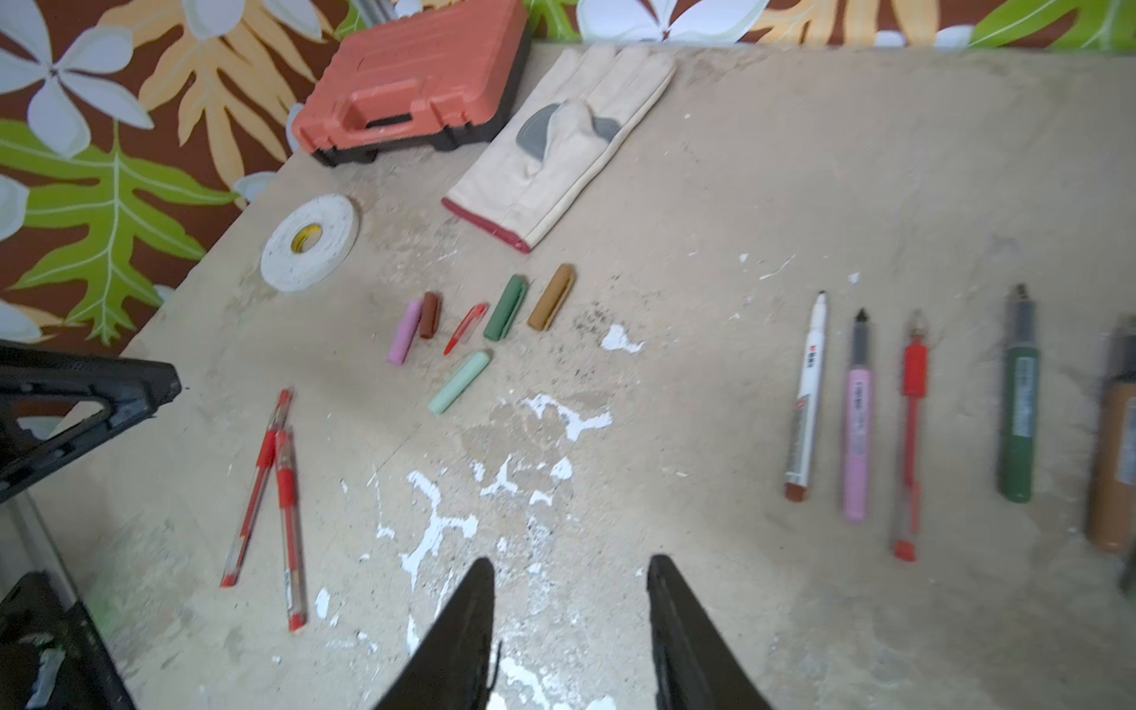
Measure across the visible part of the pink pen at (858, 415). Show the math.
True size ≈ 12.2 cm
Edge pixels: (854, 521), (863, 309)
Size in pixels = √((863 - 854)² + (521 - 309)²) = 212 px
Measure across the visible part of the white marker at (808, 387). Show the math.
True size ≈ 12.9 cm
Edge pixels: (794, 501), (821, 291)
Size in pixels = √((821 - 794)² + (501 - 291)²) = 212 px
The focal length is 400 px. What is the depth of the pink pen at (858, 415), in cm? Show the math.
Distance from the camera = focal length · true size / size in pixels = 400 · 12.2 / 212 = 23.0 cm
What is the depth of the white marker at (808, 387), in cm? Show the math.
Distance from the camera = focal length · true size / size in pixels = 400 · 12.9 / 212 = 24.3 cm
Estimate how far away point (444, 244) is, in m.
0.40
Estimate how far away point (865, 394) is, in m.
0.23
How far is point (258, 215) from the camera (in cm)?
51.7
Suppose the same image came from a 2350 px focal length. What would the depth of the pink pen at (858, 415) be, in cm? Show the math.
Distance from the camera = focal length · true size / size in pixels = 2350 · 12.2 / 212 = 135.2 cm
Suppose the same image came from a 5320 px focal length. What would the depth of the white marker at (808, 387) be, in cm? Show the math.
Distance from the camera = focal length · true size / size in pixels = 5320 · 12.9 / 212 = 323.7 cm
